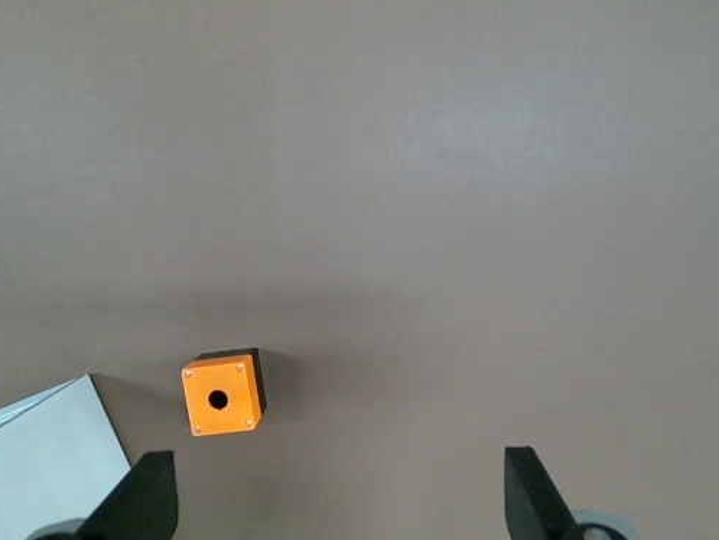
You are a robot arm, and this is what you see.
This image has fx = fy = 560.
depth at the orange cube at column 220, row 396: 63 centimetres
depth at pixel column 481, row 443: 67 centimetres
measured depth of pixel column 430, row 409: 67 centimetres
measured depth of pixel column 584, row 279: 64 centimetres
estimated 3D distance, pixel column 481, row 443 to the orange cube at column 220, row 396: 31 centimetres
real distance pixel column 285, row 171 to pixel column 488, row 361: 33 centimetres
